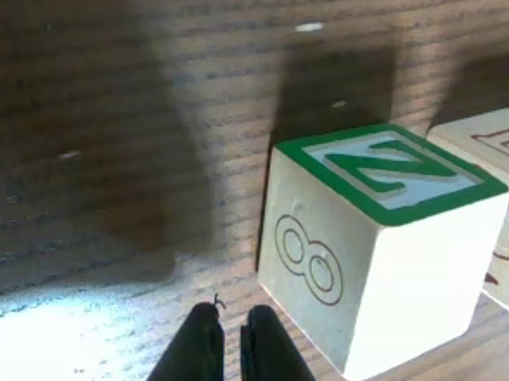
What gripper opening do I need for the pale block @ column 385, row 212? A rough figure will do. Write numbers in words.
Four centimetres
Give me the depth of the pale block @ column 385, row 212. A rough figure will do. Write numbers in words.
Eight centimetres
